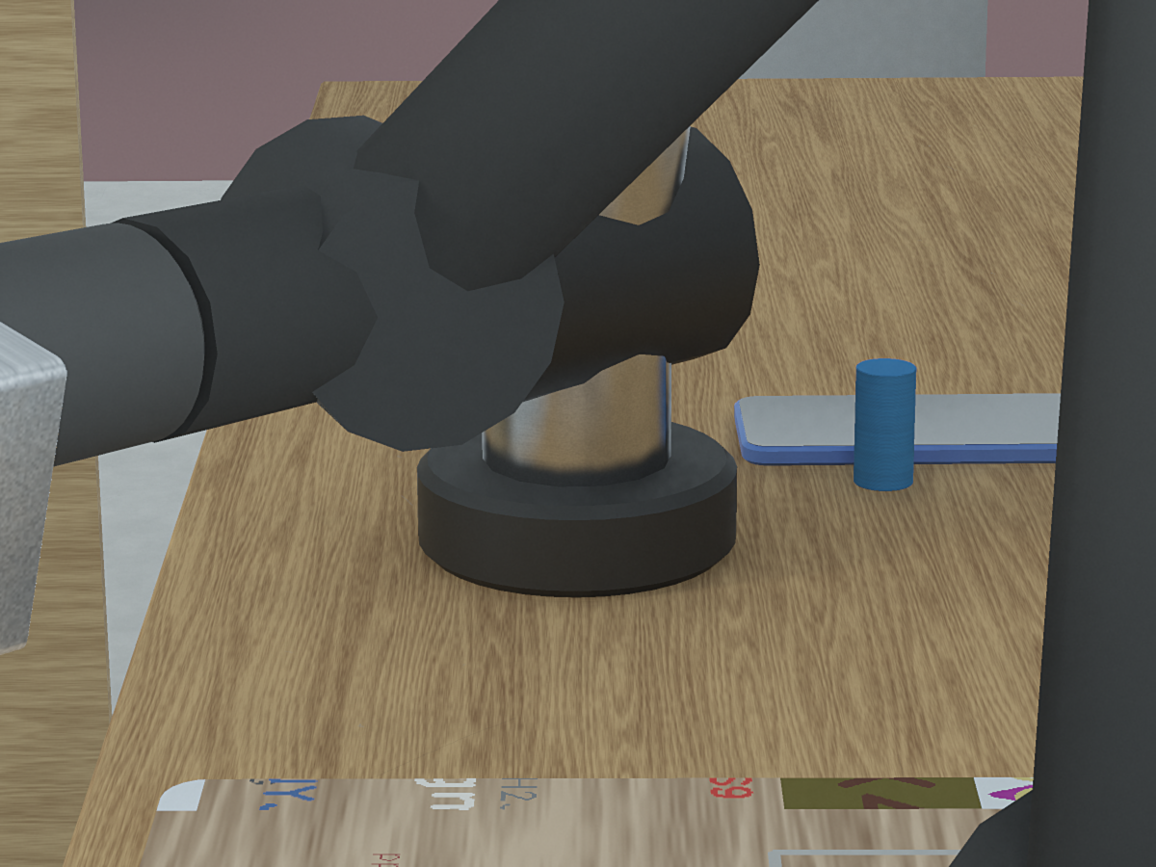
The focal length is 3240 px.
- more remote of point [1132, 681] and point [206, 543]: Point [206, 543].
- the phone at [935, 431] z distance from camera: 1.3 meters.
- the cylinder at [884, 424] depth: 1.3 meters.
- point [866, 382] camera range: 1.3 meters.
- nearer to lens (point [768, 407] / point [1126, 291]): Point [1126, 291].
- distance from point [569, 774] to the phone at [935, 431]: 0.4 meters.
- extra depth of point [847, 345] over point [569, 774]: 0.5 meters.
